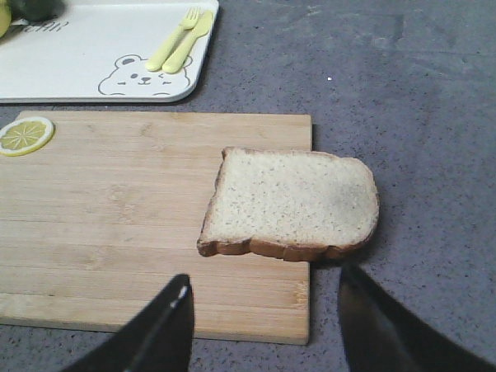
Query: Give the straight-line distance between the plain bread slice seen at <290, 204> and the tool tip. Use cm. Just the number.
Result: 21.9
